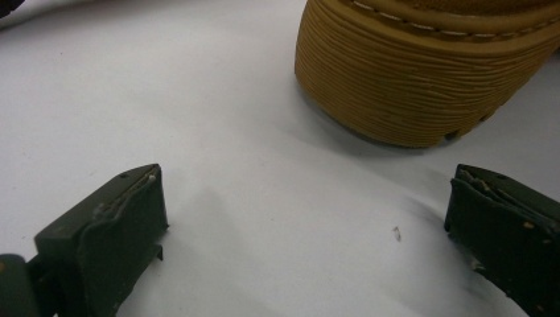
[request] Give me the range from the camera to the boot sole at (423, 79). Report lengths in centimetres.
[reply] about 8.8 centimetres
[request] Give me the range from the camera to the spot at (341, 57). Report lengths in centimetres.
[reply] about 9.7 centimetres
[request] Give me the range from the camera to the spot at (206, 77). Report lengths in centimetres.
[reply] about 14.7 centimetres
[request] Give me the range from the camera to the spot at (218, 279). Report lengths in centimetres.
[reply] about 8.6 centimetres
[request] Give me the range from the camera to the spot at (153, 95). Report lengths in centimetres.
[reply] about 13.8 centimetres
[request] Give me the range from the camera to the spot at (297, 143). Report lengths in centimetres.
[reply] about 11.8 centimetres
